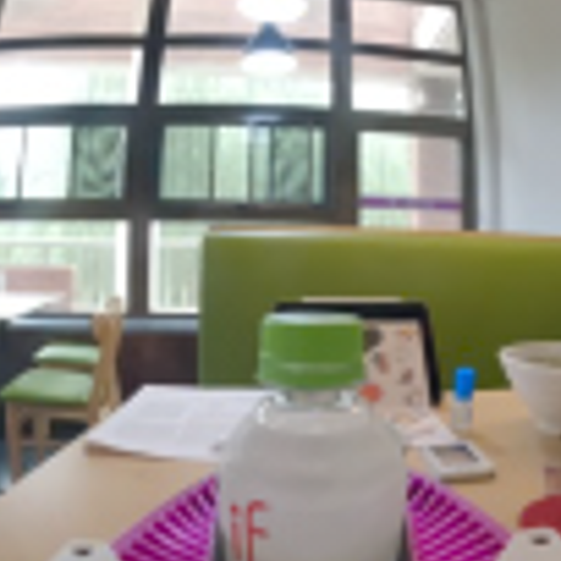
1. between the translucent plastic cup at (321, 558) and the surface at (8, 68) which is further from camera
surface at (8, 68)
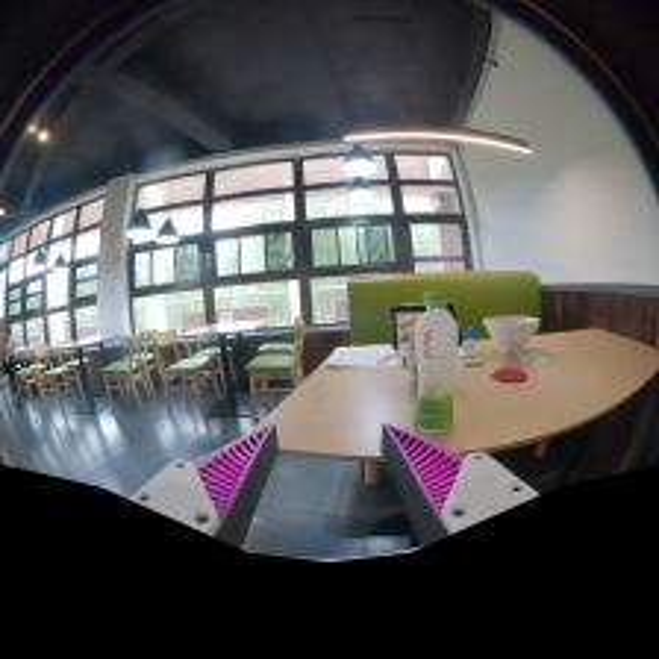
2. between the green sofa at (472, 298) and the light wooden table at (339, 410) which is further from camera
green sofa
